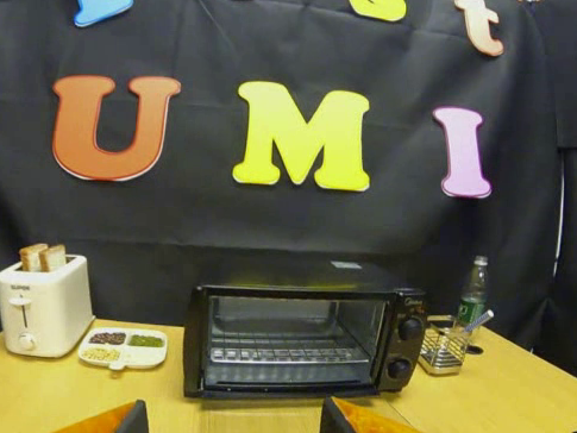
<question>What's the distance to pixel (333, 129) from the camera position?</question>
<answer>about 91.2 centimeters</answer>
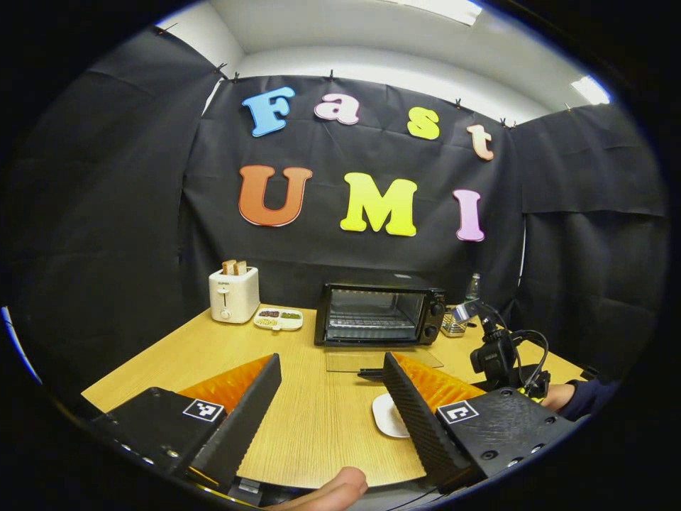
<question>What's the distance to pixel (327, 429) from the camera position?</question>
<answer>about 23.3 centimeters</answer>
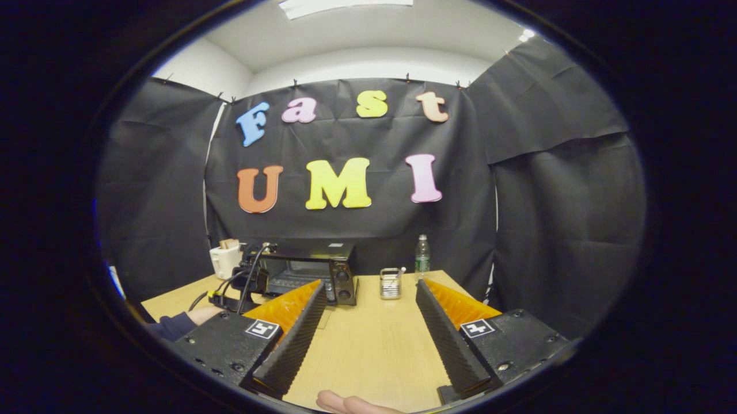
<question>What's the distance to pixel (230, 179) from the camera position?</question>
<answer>about 90.1 centimeters</answer>
